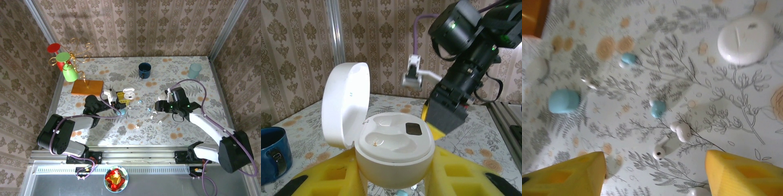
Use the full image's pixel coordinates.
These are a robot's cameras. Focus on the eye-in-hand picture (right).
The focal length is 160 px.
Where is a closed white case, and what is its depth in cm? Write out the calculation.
Position in the image: (746, 40)
Opposite edges: (737, 20), (755, 62)
Span in the image = sqrt((755 - 737)^2 + (62 - 20)^2) = 46 px
Actual span ≈ 4.5 cm
Distance from the camera = focal length * actual span / span in the image = 160 * 4.5 / 46 = 15.7 cm
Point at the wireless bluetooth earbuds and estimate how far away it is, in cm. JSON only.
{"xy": [681, 131], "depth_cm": 17.6}
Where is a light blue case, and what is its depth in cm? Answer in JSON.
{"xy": [564, 100], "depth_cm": 26.3}
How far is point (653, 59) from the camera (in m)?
0.220
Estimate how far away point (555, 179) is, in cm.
7.0
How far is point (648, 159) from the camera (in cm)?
20.8
